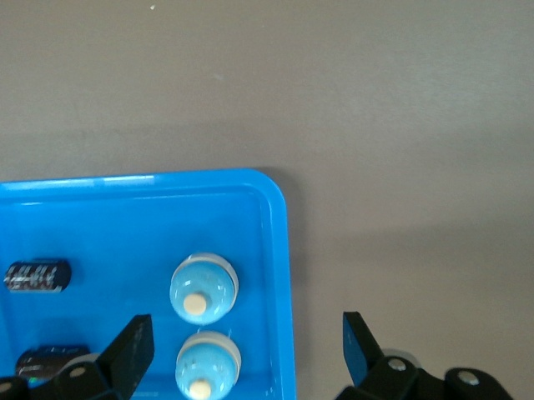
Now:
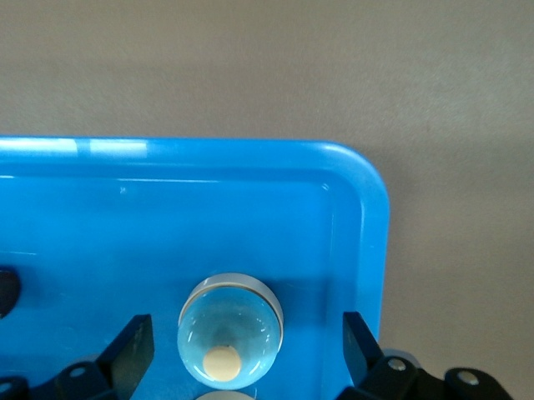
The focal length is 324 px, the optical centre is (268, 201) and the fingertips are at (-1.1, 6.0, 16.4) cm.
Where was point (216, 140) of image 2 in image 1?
[181, 173]
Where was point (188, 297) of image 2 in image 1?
[177, 269]
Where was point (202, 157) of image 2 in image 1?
[175, 183]
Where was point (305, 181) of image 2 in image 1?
[241, 192]
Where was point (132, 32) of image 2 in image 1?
[128, 109]
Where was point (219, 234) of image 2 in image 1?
[194, 228]
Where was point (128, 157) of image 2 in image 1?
[134, 185]
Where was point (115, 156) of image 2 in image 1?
[125, 185]
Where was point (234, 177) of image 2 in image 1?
[198, 192]
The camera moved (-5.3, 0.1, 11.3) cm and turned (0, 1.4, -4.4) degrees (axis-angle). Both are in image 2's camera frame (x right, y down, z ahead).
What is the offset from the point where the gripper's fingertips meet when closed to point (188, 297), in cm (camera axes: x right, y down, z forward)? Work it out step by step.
Same point in image 1: (177, 269)
Lens distortion: small
With the camera's turn undone = (177, 269) rotated by (0, -1.4, 4.4) degrees = (163, 262)
Parallax in y = 262 − 297 = -35 px
Pixels from centre = 262 − 201 = 61 px
Depth = (focal length × move down − pixels from centre × move ahead) / parallax = (324 × 0.1 − 61 × 11.3) / (-35) = (32.4 − 689.3) / (-35) = -656.9 / (-35) = 18.8 cm
Right of the camera = (x − centre x) × depth / focal length = (188 − 268) × 18.8 / 324 = -4.6 cm
Down from the camera = (y − centre y) × depth / focal length = (297 − 201) × 18.8 / 324 = 5.6 cm
From the fingertips = (right, down, depth) − fingertips = (-4.6, 5.6, 18.8) − (-1.1, 6.0, 16.4) = (-3.5, -0.4, 2.4) cm
If I closed now, would that point be between the fingertips? no
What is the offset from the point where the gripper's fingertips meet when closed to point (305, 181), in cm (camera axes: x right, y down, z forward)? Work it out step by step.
Same point in image 1: (241, 192)
Lens distortion: small
With the camera's turn undone = (241, 192) rotated by (0, -1.4, 4.4) degrees = (234, 190)
Parallax in x = 234 − 305 = -71 px
Pixels from centre = 234 − 268 = -34 px
Depth = (focal length × move right − pixels from centre × move ahead) / parallax = (324 × (-5.3) − (-34) × 11.3) / (-71) = (-1717.2 − (-384.2)) / (-71) = -1333 / (-71) = 18.8 cm
Right of the camera = (x − centre x) × depth / focal length = (305 − 268) × 18.8 / 324 = 2.1 cm
Down from the camera = (y − centre y) × depth / focal length = (181 − 201) × 18.8 / 324 = -1.2 cm
From the fingertips = (right, down, depth) − fingertips = (2.1, -1.2, 18.8) − (-1.1, 6.0, 16.4) = (3.2, -7.2, 2.4) cm
If I closed now, would that point be between the fingertips? no
